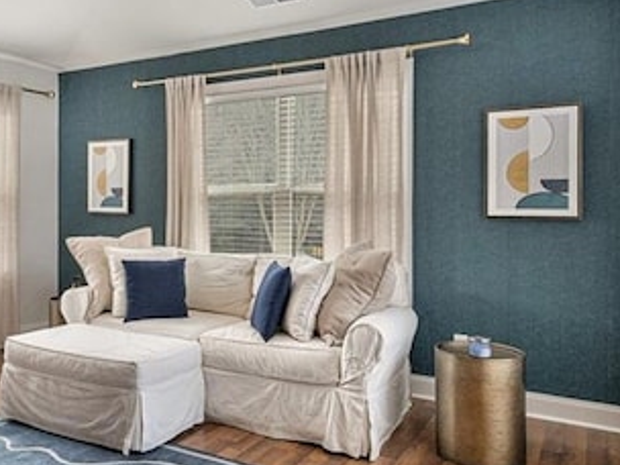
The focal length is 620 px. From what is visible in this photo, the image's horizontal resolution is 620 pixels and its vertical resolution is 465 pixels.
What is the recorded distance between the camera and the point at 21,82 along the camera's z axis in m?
5.04

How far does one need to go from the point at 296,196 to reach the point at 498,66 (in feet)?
5.05

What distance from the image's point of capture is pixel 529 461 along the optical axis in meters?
3.28

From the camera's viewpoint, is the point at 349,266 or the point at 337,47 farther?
the point at 337,47

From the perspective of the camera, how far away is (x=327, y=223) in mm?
4265

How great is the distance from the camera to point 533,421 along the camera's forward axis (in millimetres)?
3875

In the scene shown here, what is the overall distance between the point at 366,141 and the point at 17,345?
247cm

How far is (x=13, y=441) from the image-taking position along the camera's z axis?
9.87 feet

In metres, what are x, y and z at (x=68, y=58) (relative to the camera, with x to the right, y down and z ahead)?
(-2.12, -1.53, 5.11)

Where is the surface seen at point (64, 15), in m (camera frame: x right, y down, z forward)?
(-1.81, -1.60, 4.26)

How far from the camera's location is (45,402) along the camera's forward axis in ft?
10.3

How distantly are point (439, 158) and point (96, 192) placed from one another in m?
2.91

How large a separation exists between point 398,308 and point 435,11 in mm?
1887

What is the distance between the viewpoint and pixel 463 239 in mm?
4037

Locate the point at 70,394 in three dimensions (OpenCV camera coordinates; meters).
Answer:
(-1.24, 0.84, 3.08)

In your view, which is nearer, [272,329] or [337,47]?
[272,329]

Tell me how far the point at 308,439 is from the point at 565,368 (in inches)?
61.5

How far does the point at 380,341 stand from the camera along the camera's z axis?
3.16 meters

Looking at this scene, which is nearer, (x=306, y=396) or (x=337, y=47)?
(x=306, y=396)

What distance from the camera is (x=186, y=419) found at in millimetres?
3330

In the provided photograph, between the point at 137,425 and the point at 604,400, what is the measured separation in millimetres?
2544
